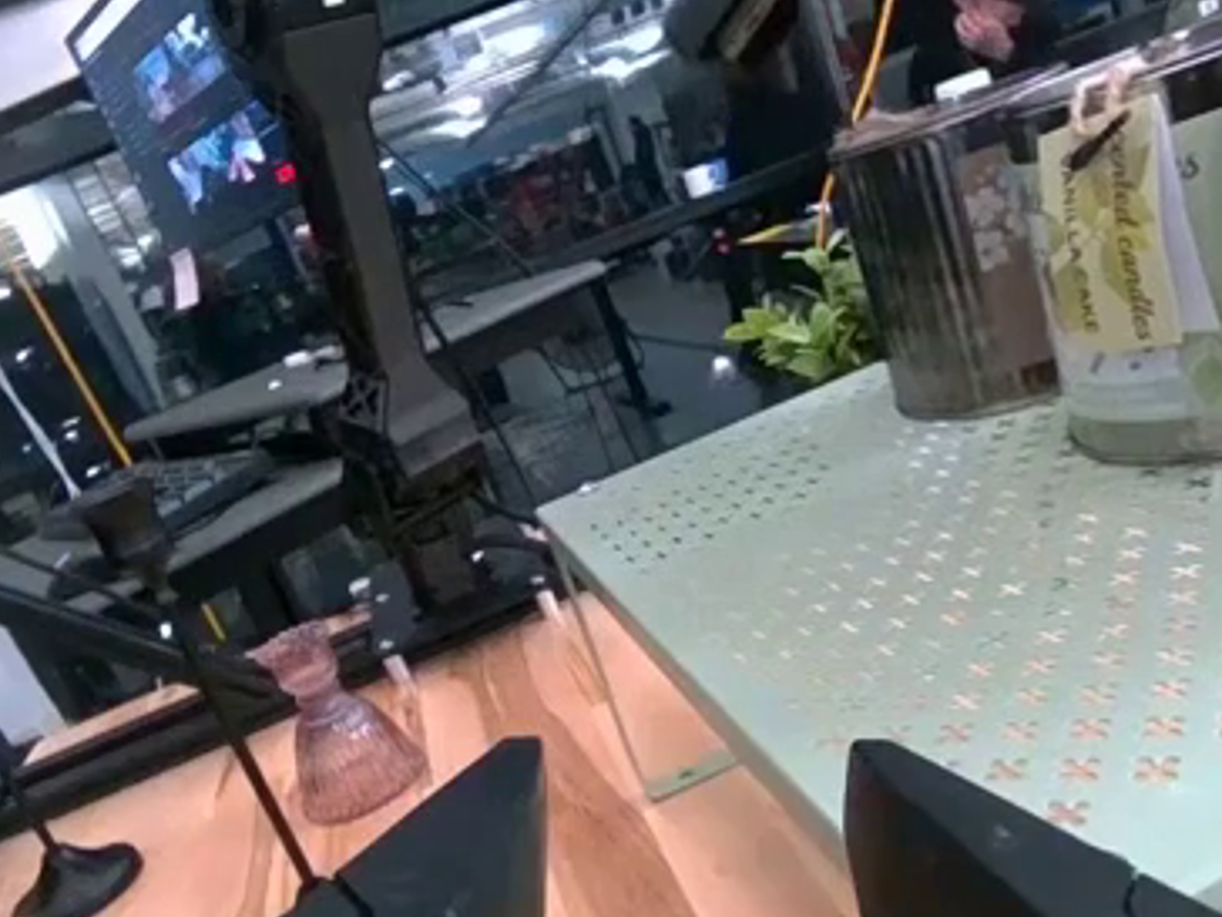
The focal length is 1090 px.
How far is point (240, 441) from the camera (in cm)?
125.9
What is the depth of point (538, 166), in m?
3.689
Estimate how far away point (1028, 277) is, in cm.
31.9
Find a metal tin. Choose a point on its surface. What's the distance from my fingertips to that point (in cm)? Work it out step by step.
Where the fingertips would meet: at (721, 782), depth ≈ 10.9 cm
Metal tin: at (921, 159), depth ≈ 31.7 cm
Ahead = object depth - fingertip depth = 31.7 - 10.9 = 20.8 cm
Right of the fingertips ≈ 7.9 cm
Down from the fingertips ≈ -14.7 cm
Distance = √(ahead² + right² + down²) = √(20.8² + 7.9² + (-14.7)²) = 26.7 cm
